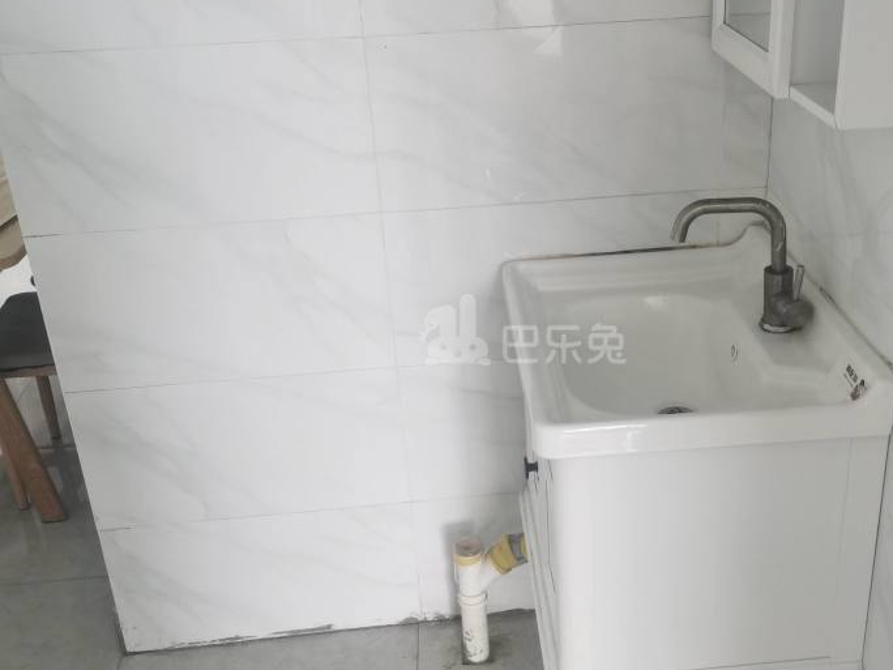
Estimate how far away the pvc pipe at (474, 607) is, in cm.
210.7
